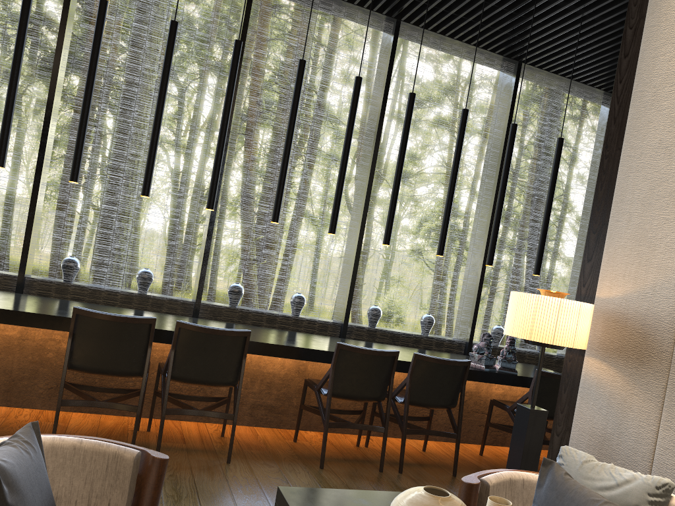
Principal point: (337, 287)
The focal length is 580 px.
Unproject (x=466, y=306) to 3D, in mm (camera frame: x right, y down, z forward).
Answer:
(1463, 217, 6626)

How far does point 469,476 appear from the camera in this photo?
2325 millimetres

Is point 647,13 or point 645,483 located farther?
point 647,13

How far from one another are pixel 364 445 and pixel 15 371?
8.31 feet

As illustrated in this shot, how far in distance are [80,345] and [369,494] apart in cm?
214

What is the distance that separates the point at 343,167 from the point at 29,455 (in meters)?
3.44

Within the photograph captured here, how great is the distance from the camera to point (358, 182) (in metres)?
5.98

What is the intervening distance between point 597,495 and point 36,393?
3562 mm

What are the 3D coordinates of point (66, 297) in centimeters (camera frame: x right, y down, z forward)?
(-240, 9, 517)

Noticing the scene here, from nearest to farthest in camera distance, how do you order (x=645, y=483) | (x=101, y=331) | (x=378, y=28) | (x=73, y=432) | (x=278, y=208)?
(x=645, y=483) < (x=101, y=331) < (x=73, y=432) < (x=278, y=208) < (x=378, y=28)

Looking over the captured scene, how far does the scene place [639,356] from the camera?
255 centimetres

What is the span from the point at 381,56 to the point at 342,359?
373 centimetres

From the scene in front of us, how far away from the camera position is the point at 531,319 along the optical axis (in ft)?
8.57

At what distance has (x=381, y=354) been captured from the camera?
390cm

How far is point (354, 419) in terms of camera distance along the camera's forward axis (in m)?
4.78

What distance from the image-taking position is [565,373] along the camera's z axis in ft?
9.61

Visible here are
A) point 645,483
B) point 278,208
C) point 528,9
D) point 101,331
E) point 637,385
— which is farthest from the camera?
point 528,9

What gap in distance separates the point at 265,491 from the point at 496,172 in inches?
181

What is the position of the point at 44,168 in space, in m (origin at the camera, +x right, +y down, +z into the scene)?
(-2.55, -1.03, 5.07)

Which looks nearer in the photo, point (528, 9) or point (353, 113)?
point (353, 113)

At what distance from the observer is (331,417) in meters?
4.08

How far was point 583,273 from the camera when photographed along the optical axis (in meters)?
2.93

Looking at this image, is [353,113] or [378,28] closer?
[353,113]
